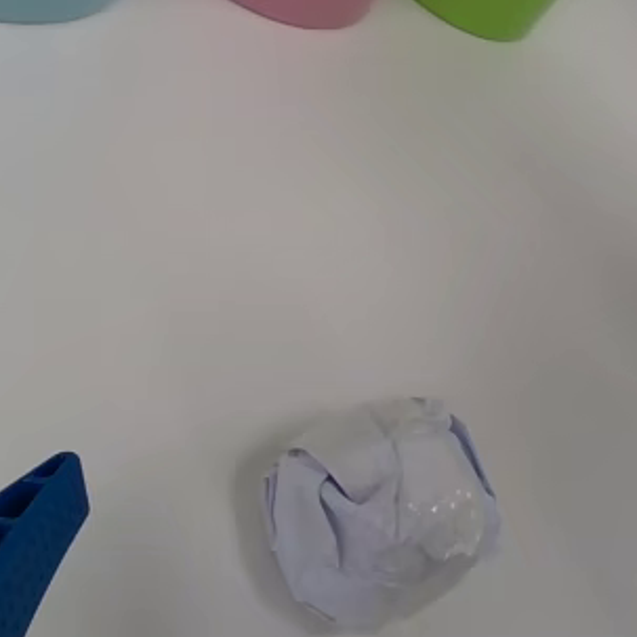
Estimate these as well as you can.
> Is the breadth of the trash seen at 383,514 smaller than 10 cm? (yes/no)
yes
